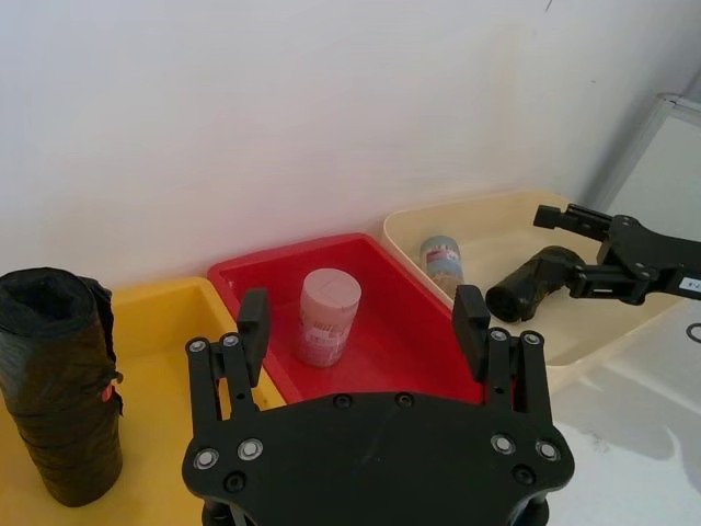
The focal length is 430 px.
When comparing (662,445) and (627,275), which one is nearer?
(627,275)

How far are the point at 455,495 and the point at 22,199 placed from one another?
29.0 centimetres

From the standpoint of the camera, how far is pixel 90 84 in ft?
0.80

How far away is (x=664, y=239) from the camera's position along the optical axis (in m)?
0.31

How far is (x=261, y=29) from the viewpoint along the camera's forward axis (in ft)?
0.95

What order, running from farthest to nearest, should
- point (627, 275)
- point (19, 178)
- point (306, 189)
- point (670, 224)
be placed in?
point (670, 224), point (306, 189), point (627, 275), point (19, 178)

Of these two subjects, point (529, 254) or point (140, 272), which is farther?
point (529, 254)

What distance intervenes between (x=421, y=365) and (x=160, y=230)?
0.28 m

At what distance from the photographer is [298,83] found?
1.091 ft

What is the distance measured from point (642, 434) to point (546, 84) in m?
0.45

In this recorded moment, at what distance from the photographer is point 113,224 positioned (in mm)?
304

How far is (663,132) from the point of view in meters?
0.90

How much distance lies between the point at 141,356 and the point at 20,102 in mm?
211

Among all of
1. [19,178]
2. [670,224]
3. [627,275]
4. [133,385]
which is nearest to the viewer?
[19,178]

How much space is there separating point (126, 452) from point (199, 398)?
0.22m

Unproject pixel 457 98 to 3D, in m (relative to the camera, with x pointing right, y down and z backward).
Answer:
(0.121, -0.186, -0.481)

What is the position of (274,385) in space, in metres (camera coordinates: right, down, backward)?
(-0.053, 0.086, -0.305)

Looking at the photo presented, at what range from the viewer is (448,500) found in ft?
0.30

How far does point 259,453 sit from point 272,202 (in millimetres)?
300

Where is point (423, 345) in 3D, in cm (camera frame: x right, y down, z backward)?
(7.5, 8.3, -43.6)

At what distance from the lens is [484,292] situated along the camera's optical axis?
58.9 centimetres

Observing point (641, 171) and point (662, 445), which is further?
point (641, 171)

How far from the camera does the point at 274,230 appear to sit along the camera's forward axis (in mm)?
407
